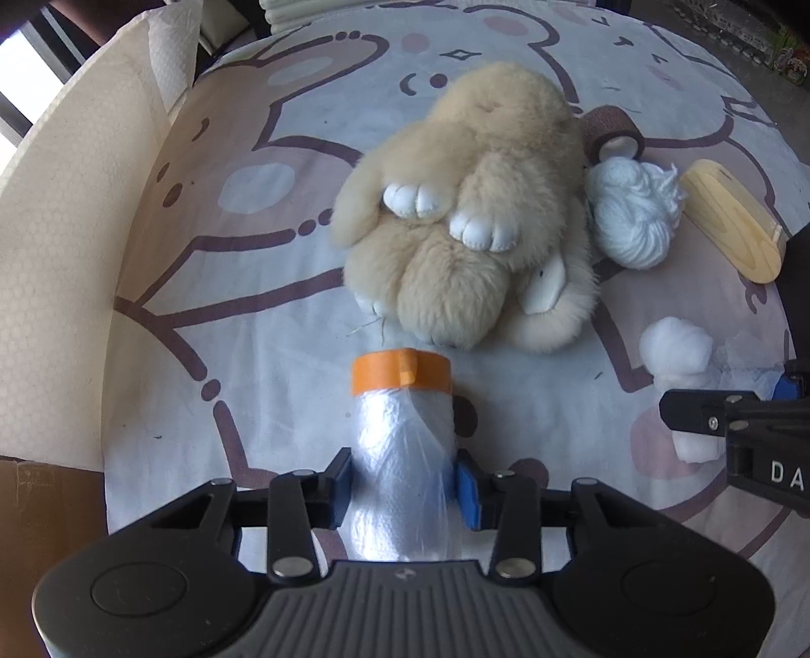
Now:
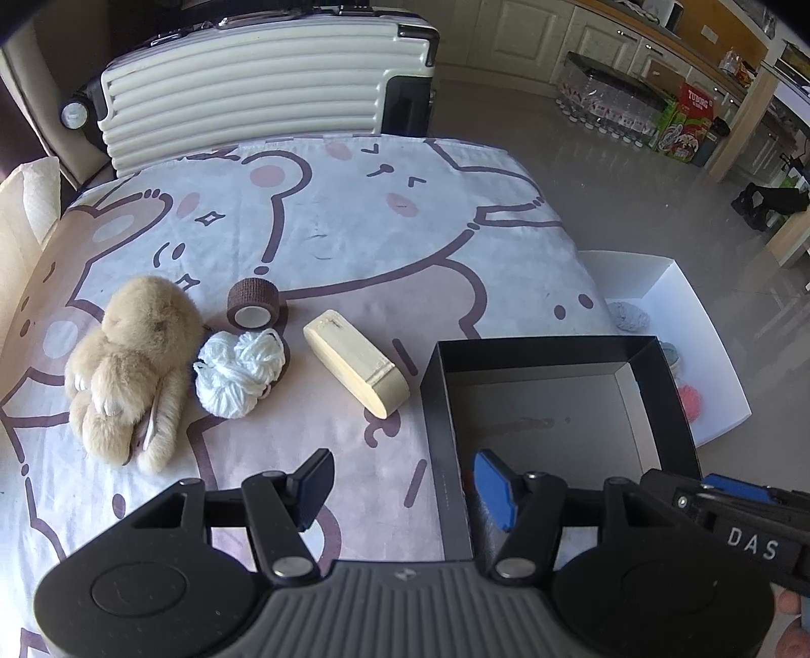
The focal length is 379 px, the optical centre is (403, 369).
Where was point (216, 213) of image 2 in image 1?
[466, 51]
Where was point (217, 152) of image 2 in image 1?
[421, 2]
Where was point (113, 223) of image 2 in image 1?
[297, 66]
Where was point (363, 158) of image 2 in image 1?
[598, 27]
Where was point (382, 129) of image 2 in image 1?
[597, 4]
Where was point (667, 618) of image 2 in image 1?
on the gripper
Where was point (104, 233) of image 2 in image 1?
[286, 75]
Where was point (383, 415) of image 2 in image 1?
[766, 279]
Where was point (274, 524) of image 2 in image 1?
on the gripper
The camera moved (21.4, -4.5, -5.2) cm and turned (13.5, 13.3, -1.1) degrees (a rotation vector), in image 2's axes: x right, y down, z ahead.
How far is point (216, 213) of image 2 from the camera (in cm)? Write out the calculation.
Match in image 1: (466, 51)
Lens distortion: too large to triangulate
Depth ≈ 37.2 cm
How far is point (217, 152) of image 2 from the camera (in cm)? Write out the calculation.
Match in image 1: (421, 2)
Lens distortion: too large to triangulate
Depth ≈ 41.7 cm
